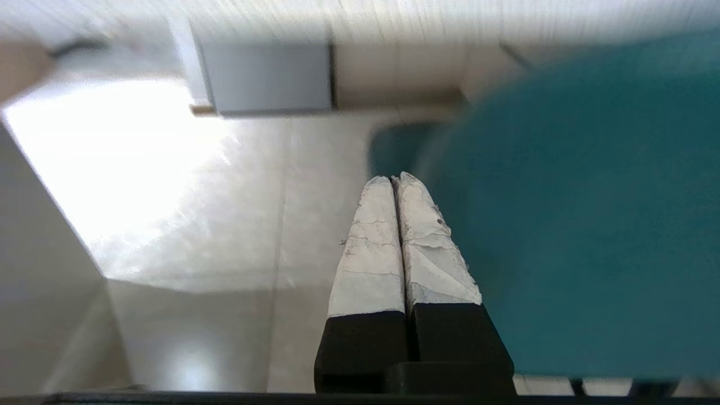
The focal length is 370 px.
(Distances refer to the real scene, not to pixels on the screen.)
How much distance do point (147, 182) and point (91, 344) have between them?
29.54 inches

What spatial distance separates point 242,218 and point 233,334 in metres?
0.479

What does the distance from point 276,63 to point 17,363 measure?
1.530 metres

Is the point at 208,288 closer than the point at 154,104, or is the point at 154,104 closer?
the point at 208,288

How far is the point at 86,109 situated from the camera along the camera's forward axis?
6.621 ft

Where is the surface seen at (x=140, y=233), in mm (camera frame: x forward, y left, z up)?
(1238, 746, -89)

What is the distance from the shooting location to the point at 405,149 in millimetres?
525

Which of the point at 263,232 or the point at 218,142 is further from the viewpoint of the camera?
the point at 218,142

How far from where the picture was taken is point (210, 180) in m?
1.496

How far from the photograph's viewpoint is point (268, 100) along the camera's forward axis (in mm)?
1939

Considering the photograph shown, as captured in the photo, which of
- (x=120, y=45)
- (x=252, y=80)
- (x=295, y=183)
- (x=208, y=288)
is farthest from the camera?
(x=120, y=45)

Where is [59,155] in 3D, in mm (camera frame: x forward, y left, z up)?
(1635, 1356, 234)

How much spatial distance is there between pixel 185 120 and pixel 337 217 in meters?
1.147

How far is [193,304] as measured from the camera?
3.329ft

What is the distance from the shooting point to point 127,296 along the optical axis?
3.381 ft

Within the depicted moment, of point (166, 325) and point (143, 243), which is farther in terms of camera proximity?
point (143, 243)

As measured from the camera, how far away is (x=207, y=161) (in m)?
1.614

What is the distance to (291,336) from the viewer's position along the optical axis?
950 mm

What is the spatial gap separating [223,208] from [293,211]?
258 mm

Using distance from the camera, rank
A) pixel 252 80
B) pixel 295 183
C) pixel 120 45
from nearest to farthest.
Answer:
1. pixel 295 183
2. pixel 252 80
3. pixel 120 45

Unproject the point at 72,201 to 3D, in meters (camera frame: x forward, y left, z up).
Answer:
(1.372, 1.086, 0.024)

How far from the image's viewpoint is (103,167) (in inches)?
61.35

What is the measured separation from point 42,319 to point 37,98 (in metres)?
1.929
